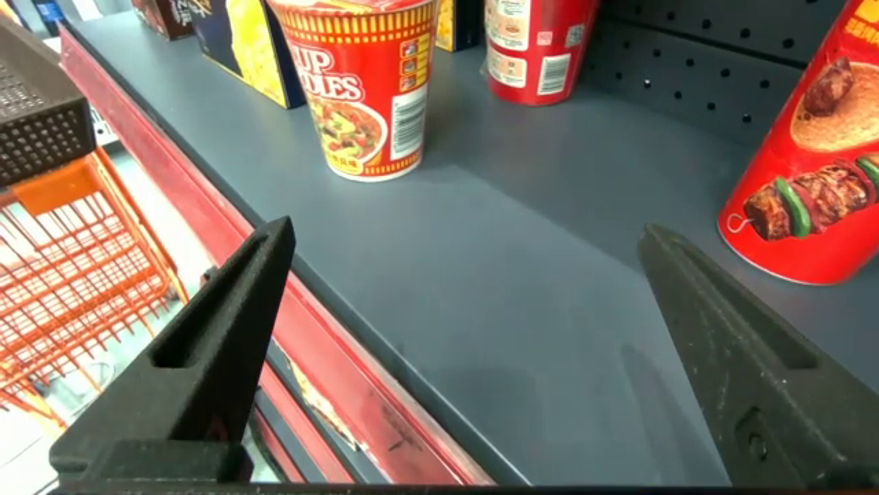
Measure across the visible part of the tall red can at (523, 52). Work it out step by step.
Physical size ≈ 7.6 cm
Endpoints: (488, 52), (584, 52)
Size in pixels = 584 - 488 = 96 px
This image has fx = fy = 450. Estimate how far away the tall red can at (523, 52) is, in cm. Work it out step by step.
Depth = focal length · physical size / size in pixels = 450 · 7.6 / 96 = 35.6 cm
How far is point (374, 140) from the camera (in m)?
0.273
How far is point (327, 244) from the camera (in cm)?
25.5
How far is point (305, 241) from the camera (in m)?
0.258
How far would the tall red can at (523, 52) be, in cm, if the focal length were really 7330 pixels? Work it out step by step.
Depth = focal length · physical size / size in pixels = 7330 · 7.6 / 96 = 580.3 cm
